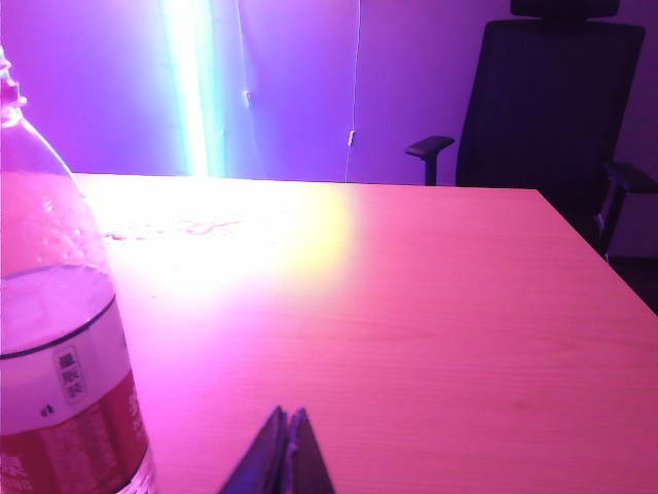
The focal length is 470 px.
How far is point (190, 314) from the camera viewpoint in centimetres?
41.0

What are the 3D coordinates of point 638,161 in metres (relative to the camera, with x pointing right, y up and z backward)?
(1.195, 0.332, -1.846)

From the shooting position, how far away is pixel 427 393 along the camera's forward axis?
330mm

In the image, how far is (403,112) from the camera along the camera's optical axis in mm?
1793

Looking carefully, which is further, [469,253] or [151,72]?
[151,72]

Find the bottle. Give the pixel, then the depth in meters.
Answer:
[57,341], 0.174 meters

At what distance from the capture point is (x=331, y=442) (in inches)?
11.46

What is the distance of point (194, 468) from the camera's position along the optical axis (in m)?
0.273

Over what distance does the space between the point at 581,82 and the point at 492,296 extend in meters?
1.240

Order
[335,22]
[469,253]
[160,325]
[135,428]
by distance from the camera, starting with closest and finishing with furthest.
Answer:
[135,428] < [160,325] < [469,253] < [335,22]

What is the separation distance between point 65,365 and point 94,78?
6.355ft

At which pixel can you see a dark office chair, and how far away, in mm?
(550, 114), 1442 mm

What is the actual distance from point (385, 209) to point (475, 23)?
4.365 ft

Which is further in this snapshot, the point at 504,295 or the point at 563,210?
the point at 563,210

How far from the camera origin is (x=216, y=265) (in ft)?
1.604

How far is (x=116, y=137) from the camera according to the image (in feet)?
6.220

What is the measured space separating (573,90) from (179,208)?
1.279 meters

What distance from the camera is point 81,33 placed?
68.10 inches

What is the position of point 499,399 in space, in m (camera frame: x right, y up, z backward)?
(0.114, -0.107, -0.326)
